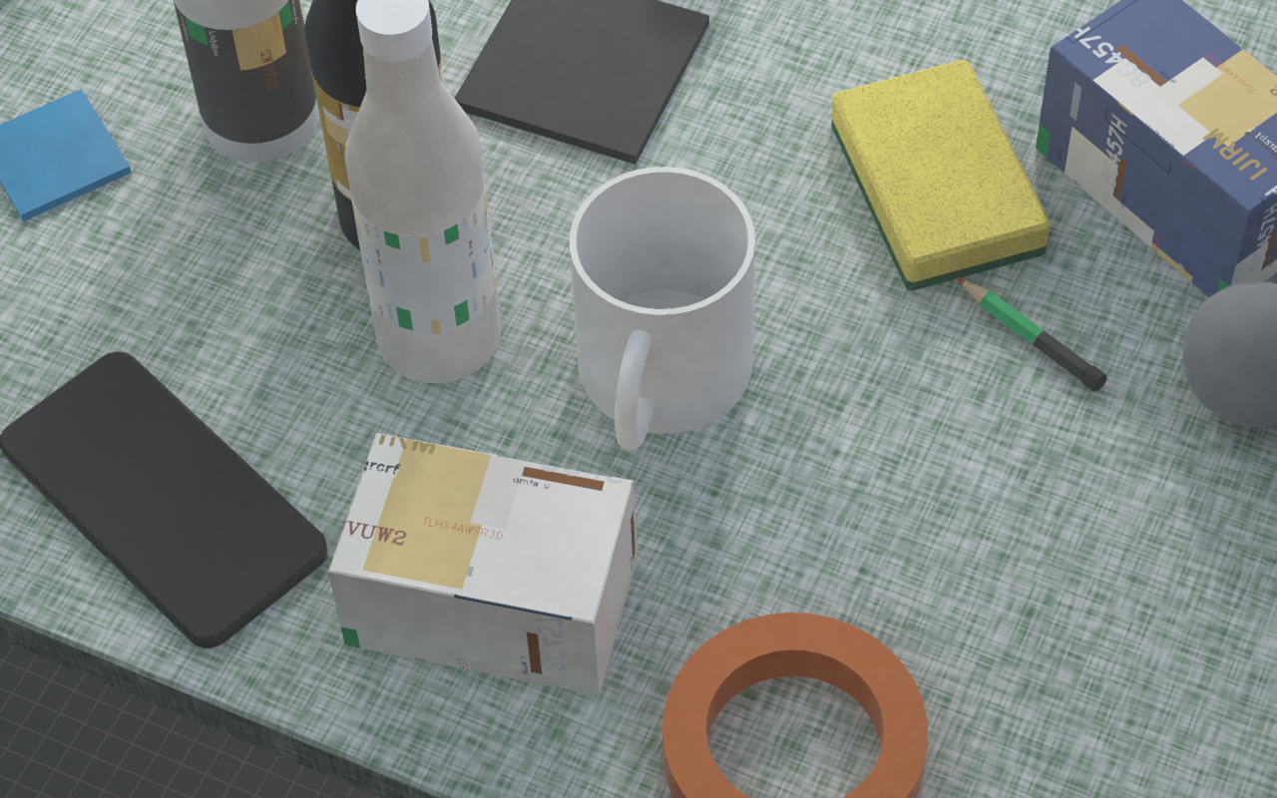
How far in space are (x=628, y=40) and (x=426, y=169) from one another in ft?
0.86

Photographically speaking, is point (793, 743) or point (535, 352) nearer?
point (793, 743)

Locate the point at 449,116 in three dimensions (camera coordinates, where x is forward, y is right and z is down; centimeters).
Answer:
(120.8, -8.1, -12.2)

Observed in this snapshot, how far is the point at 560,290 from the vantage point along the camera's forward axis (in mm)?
1362

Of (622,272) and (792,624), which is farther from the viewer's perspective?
(622,272)

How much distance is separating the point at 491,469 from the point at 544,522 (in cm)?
3.6

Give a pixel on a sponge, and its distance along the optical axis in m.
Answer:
(939, 175), 1.365 m

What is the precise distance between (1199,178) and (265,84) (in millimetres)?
448

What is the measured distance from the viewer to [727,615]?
1259 mm

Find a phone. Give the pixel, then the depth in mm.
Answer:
(164, 499), 1291 mm

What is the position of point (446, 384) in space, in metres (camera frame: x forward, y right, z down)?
(1.333, -0.091, -0.007)

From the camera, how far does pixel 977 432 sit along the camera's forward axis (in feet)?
4.30

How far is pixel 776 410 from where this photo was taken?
4.331ft

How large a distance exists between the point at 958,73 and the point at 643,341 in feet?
0.86

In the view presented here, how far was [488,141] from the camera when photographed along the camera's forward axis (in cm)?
141.5

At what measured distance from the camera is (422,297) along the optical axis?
1.28m

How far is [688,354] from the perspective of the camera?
4.145 feet

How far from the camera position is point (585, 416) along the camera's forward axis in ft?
4.33

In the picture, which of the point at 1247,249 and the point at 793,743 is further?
the point at 1247,249
